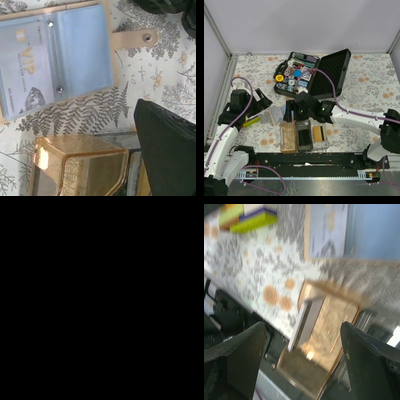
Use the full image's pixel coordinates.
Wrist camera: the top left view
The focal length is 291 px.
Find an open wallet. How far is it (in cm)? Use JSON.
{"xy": [50, 60], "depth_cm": 30.0}
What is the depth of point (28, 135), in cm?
30.9
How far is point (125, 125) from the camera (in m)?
0.383
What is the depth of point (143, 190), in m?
0.408
